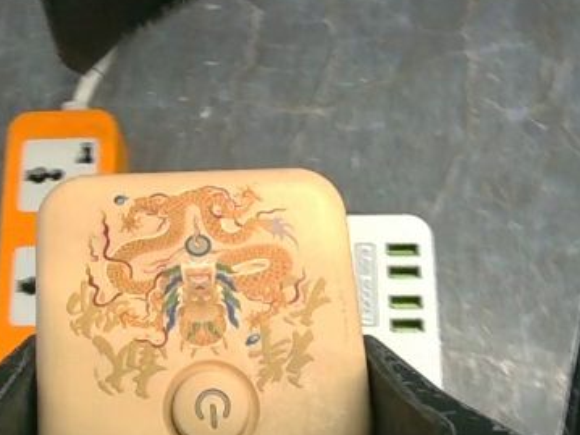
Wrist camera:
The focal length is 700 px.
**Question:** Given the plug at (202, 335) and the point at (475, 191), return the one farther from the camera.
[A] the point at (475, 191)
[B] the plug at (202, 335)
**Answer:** A

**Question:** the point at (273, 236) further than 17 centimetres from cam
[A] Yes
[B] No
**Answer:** B

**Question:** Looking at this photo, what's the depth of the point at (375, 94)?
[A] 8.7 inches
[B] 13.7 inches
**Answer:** B

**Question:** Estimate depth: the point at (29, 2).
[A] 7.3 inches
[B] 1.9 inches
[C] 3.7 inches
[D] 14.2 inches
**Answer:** D

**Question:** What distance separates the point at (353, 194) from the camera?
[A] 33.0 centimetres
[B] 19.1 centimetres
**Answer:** A

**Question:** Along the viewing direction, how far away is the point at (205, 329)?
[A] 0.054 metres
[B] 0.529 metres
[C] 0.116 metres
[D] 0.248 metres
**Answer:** C

